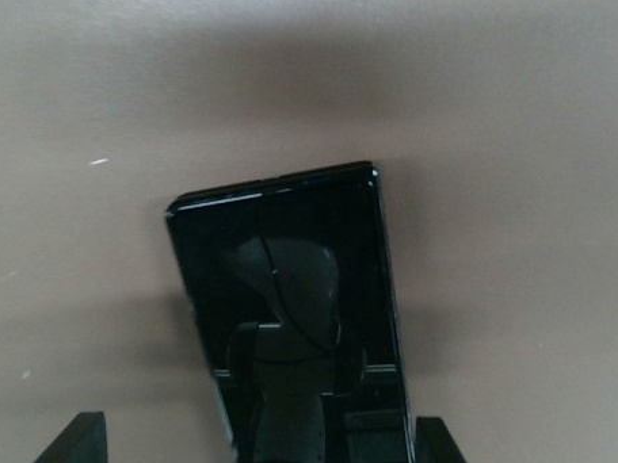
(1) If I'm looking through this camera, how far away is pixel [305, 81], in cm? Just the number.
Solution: 16.7
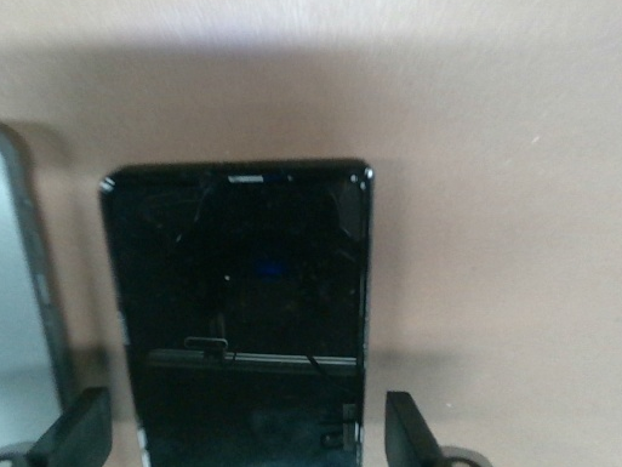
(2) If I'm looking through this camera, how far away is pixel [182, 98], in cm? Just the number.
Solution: 11.9
